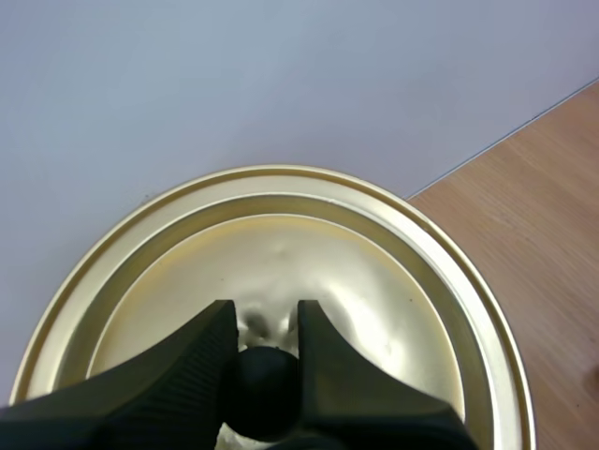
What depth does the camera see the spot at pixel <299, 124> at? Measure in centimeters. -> 19.9 centimeters.
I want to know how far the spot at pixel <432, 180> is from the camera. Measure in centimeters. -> 37.1 centimeters.
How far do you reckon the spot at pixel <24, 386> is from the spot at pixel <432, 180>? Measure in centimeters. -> 35.0 centimeters.
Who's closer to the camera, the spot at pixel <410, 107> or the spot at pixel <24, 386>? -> The spot at pixel <24, 386>.
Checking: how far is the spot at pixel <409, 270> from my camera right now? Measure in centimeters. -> 14.2 centimeters.
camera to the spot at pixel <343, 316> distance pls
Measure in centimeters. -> 14.2 centimeters.
